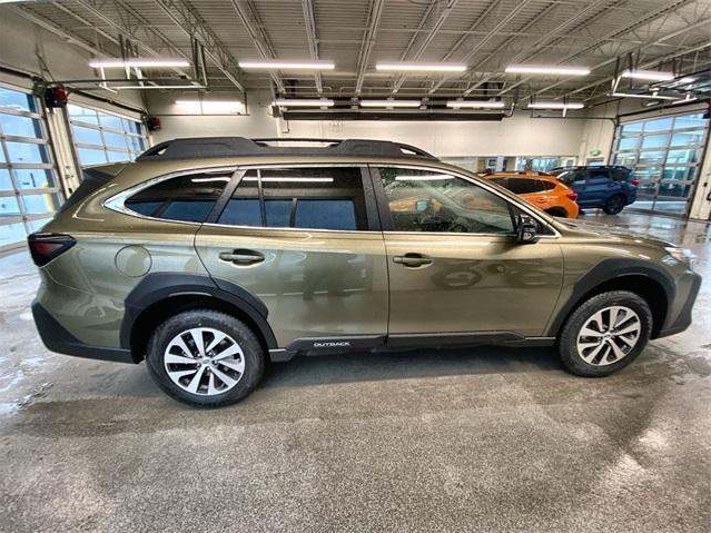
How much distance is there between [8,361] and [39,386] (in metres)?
0.69

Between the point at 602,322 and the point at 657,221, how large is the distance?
38.3ft

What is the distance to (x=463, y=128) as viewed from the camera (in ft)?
50.0

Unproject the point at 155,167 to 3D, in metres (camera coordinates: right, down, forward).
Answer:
(-1.20, -0.59, 1.98)

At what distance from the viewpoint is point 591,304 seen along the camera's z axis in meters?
2.25

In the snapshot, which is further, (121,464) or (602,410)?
(602,410)

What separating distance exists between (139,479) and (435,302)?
6.01ft

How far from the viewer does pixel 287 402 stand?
85.8 inches

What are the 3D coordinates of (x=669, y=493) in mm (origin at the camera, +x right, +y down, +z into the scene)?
(1448, 1048, 1528)

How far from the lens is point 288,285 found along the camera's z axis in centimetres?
195

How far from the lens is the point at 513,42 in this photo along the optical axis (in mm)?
8870

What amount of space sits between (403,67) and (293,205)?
22.8ft

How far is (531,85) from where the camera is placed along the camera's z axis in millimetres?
13628

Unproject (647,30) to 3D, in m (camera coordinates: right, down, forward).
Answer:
(7.18, -5.81, 8.16)

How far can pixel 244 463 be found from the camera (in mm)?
1701

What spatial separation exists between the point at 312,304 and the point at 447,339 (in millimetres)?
939

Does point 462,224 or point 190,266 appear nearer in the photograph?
point 190,266

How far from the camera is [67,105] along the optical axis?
28.6 feet

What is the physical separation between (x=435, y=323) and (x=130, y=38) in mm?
9690

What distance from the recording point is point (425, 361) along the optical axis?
2.64m
